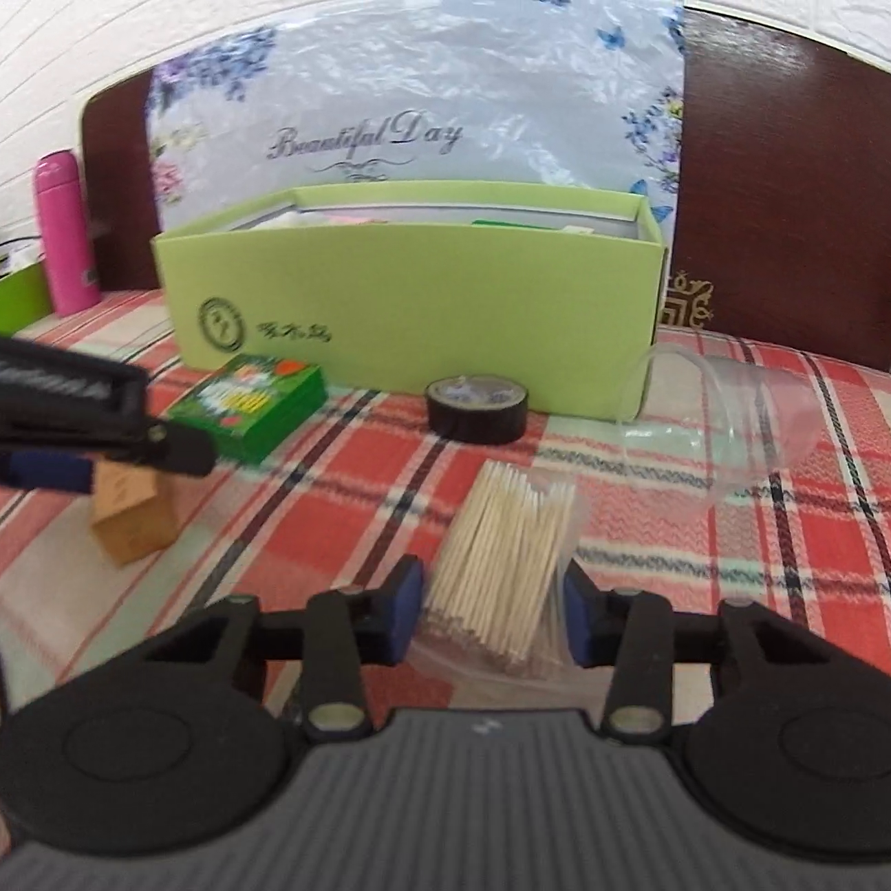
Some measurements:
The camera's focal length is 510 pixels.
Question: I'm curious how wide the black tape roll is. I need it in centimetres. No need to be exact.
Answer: 4 cm

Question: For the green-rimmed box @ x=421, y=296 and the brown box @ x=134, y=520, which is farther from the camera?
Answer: The green-rimmed box

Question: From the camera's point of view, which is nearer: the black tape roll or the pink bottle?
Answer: The black tape roll

